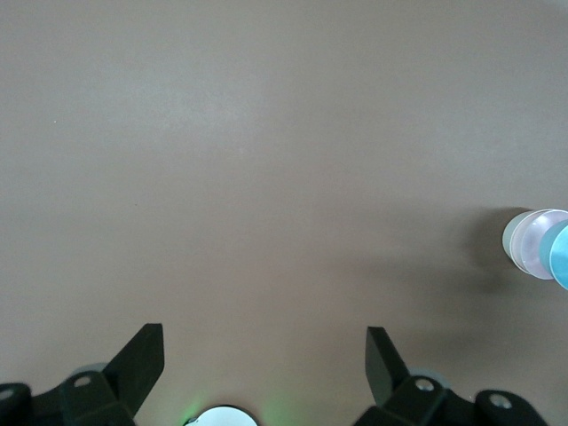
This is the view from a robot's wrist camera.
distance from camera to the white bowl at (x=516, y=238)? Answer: about 0.579 meters
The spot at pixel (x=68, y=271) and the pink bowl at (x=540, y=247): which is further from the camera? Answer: the spot at pixel (x=68, y=271)
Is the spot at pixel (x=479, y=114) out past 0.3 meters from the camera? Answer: yes
